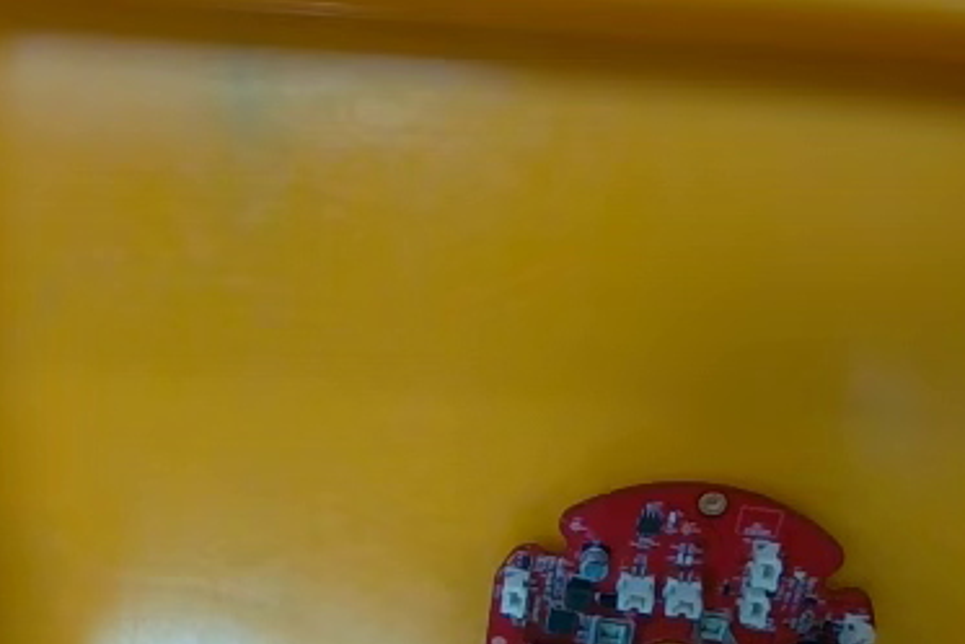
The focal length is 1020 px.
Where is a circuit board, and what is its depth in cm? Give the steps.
Pixel: (748, 588)
Endpoints: (487, 628), (873, 628)
Apparent span = 873 - 487 = 386 px
Real span ~ 9.2 cm
Distance = focal length * real span / apparent span = 1020 * 9.2 / 386 = 24.3 cm
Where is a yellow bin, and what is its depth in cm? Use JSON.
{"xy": [316, 159], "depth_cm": 21.4}
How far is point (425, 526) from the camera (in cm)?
24.5
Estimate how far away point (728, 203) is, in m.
0.216
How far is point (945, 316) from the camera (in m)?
0.224
